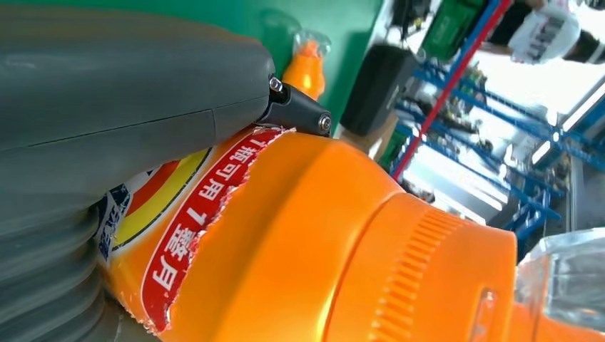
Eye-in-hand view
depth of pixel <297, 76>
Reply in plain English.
The photo places pixel <297, 76> at a depth of 51.9 cm.
